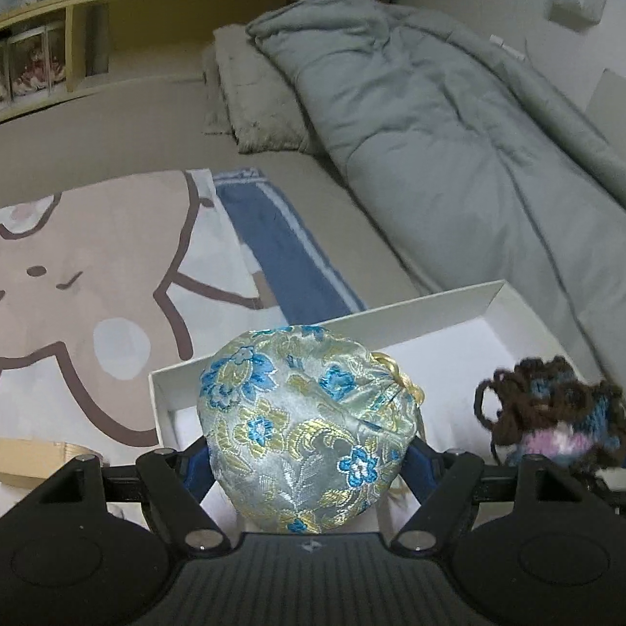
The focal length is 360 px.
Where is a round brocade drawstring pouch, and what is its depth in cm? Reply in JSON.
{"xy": [306, 428], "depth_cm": 11.5}
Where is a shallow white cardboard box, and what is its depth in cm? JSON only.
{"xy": [436, 307], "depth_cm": 28.3}
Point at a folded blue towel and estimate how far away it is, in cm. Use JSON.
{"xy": [282, 254], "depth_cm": 33.8}
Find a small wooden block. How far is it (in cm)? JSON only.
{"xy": [28, 459], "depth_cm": 15.6}
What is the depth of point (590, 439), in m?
0.119
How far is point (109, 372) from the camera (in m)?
0.236
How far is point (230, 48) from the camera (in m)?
0.511
